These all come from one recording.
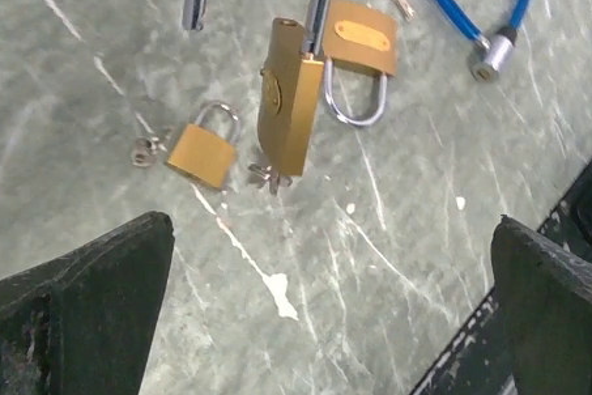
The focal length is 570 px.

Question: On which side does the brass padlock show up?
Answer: Left.

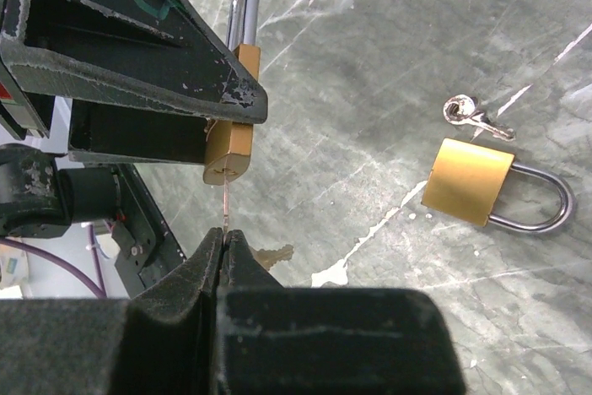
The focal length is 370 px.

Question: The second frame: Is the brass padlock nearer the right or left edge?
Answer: Right.

